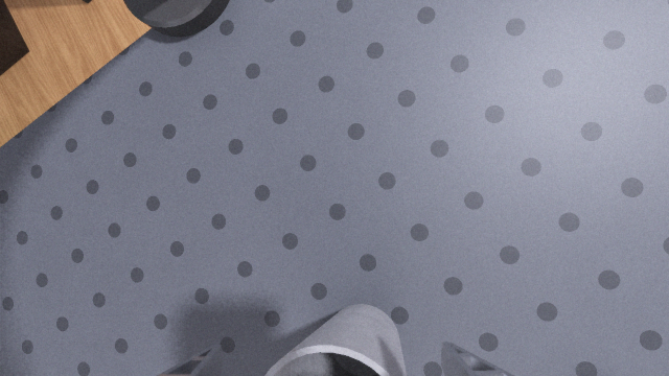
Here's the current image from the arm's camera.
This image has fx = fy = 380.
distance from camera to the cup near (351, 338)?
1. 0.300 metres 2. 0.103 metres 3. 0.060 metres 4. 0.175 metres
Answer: 4
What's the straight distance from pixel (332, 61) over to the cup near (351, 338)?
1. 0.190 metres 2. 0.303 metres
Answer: 1
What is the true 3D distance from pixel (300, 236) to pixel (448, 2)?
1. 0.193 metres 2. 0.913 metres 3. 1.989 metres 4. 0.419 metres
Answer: 1
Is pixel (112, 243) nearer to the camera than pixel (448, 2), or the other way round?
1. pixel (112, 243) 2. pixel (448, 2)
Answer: 2
